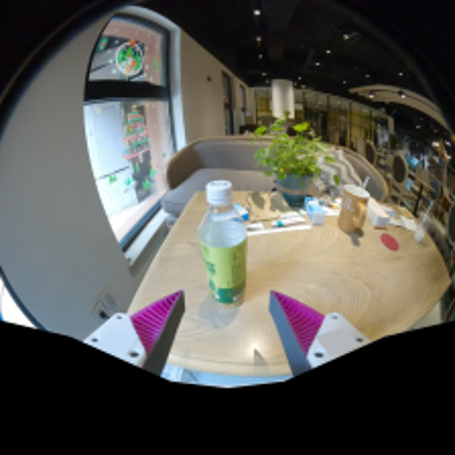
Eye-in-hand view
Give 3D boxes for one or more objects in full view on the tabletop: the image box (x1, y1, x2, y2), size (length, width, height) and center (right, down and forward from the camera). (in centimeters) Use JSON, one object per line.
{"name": "plastic bottle", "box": [199, 181, 248, 307], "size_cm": [5.8, 4.3, 21.2], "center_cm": [-0.5, 4.8, 25.4]}

